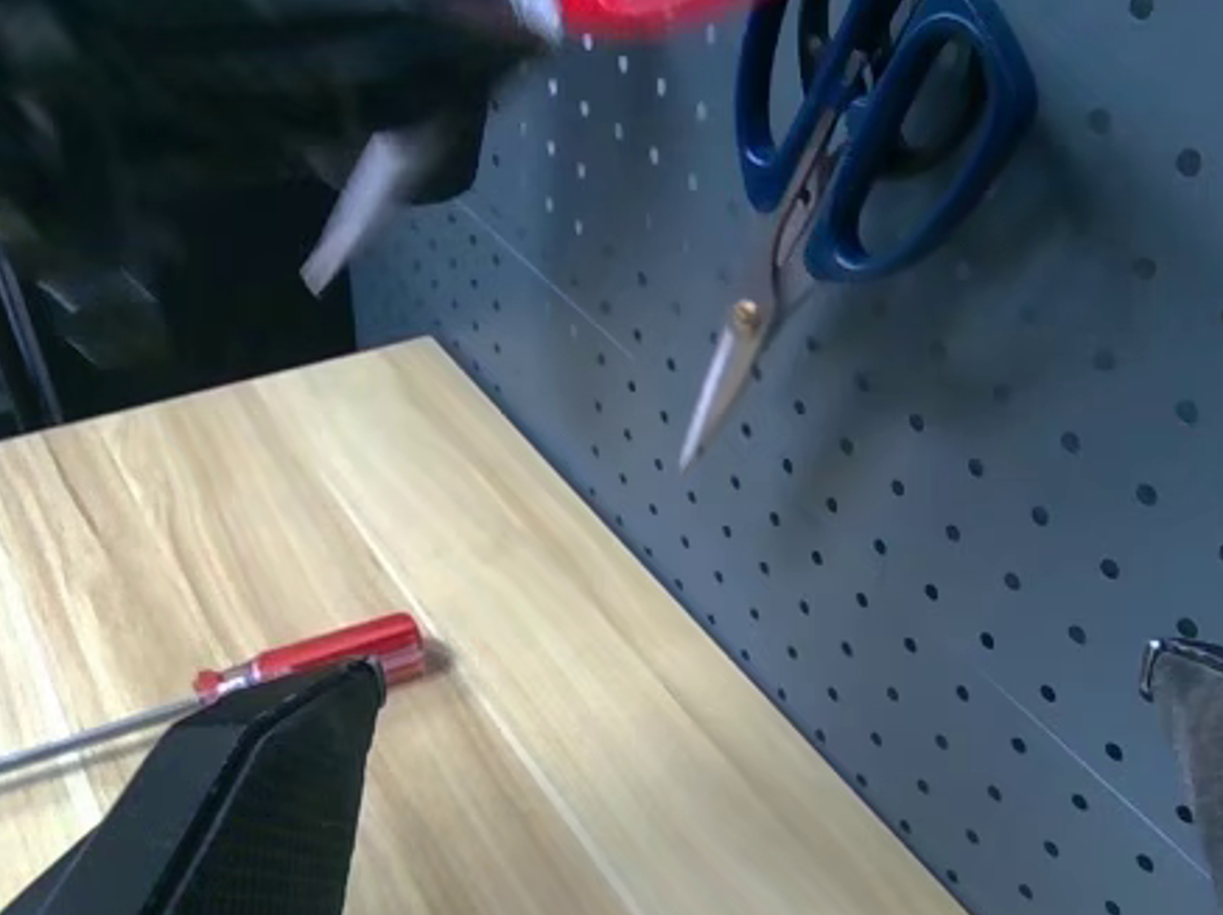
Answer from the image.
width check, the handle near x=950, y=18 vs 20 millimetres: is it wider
Yes.
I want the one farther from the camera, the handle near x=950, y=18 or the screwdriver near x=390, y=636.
The screwdriver.
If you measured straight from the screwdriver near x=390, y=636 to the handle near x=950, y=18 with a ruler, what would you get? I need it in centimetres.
Approx. 29.4 centimetres.
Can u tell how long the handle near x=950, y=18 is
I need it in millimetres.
Approx. 77 millimetres.
